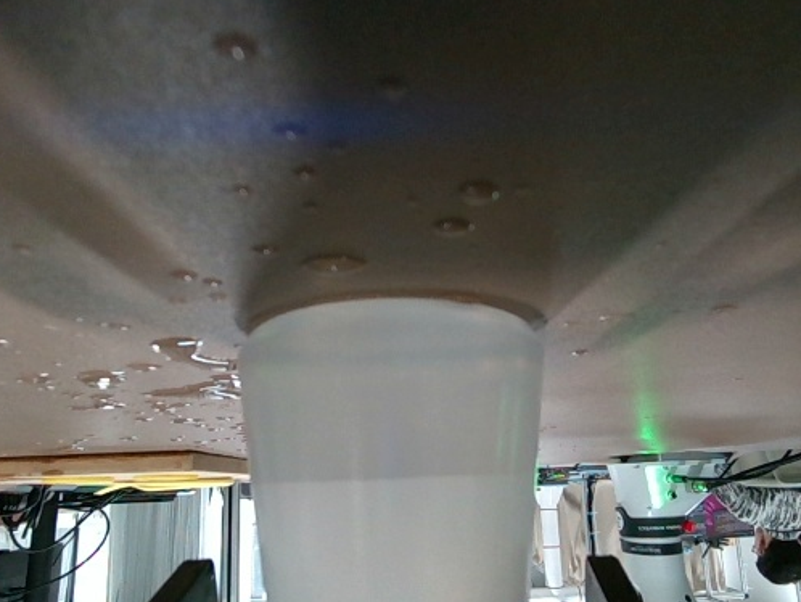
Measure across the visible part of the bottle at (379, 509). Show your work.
Actual size ~ 5.9 cm
Endpoints: (256, 509), (533, 509)
Size in pixels = 533 - 256 = 277 px
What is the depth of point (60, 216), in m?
0.080
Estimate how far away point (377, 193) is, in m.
0.078
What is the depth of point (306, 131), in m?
0.064
